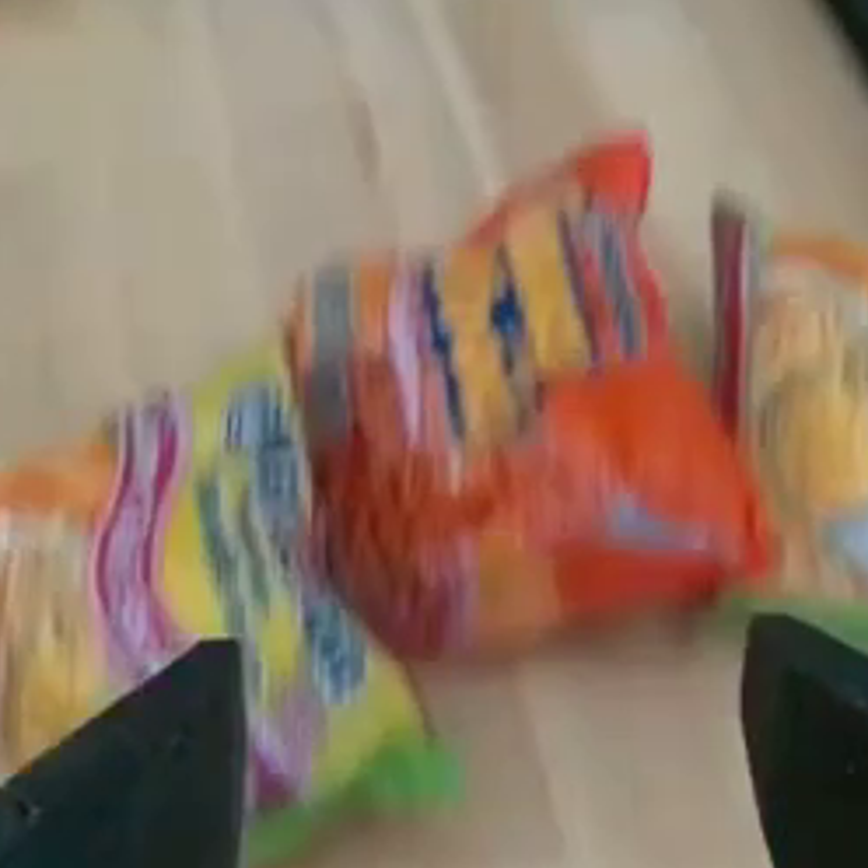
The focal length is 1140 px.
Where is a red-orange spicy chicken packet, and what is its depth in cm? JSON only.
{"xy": [526, 460], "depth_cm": 29.1}
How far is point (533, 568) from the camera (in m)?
0.290
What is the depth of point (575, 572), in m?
0.291
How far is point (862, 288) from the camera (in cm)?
32.2
